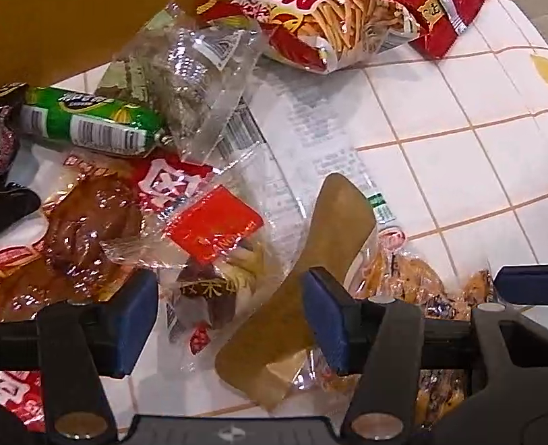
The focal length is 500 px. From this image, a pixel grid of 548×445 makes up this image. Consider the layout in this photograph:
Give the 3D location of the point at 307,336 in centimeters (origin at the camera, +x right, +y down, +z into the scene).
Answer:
(1.2, 4.0, 17.4)

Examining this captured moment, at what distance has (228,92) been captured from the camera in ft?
0.63

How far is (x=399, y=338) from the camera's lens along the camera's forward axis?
0.09m

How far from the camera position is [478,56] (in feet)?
0.91

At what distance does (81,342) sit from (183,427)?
0.102ft

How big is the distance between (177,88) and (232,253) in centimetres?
6.5

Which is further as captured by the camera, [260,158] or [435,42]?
[435,42]

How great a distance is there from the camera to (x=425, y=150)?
24.2 centimetres

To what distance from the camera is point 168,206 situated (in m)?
0.19

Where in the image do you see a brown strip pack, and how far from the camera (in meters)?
(285, 309), 0.169 meters

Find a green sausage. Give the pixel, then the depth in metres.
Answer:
(94, 121), 0.184 metres

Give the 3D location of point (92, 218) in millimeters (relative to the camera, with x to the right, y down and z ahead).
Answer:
(-68, -1, 181)

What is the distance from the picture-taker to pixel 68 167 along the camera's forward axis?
0.640 feet

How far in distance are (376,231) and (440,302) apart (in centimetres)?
3.7

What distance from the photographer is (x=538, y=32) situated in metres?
0.30

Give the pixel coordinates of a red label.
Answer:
(216, 229)

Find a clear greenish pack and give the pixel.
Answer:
(189, 74)

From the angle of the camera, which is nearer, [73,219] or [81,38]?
[73,219]

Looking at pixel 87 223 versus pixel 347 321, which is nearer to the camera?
pixel 347 321

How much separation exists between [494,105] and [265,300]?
183mm

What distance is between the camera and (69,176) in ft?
0.64
